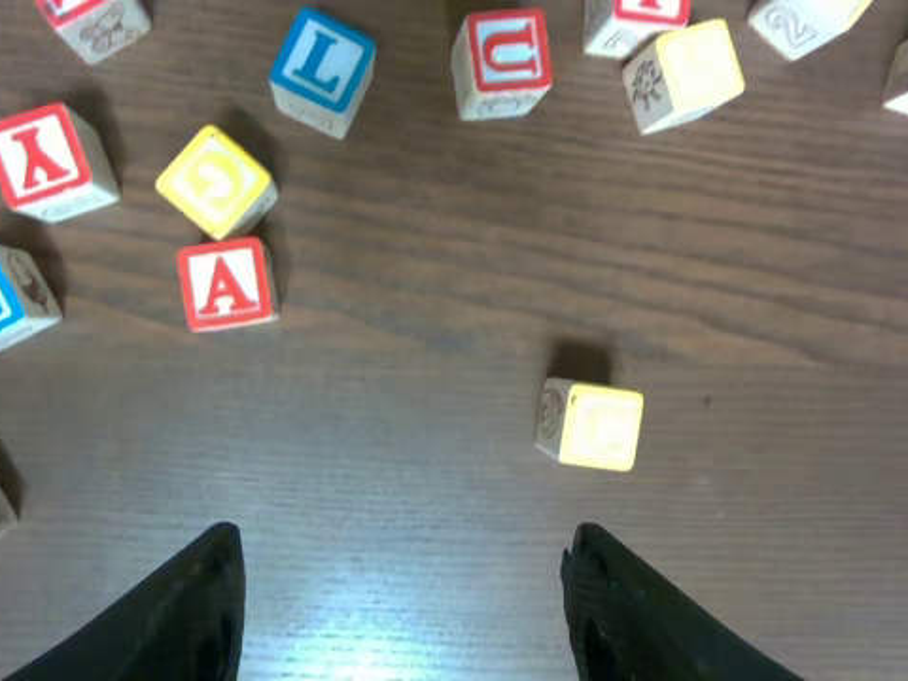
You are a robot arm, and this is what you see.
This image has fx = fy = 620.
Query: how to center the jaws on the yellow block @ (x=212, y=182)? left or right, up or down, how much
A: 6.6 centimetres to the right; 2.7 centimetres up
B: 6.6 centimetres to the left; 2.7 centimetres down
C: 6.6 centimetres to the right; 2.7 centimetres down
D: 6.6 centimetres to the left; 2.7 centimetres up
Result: D
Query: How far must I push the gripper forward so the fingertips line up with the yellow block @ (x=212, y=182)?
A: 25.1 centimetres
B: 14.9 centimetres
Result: B
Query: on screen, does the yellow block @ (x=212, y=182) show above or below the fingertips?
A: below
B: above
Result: B
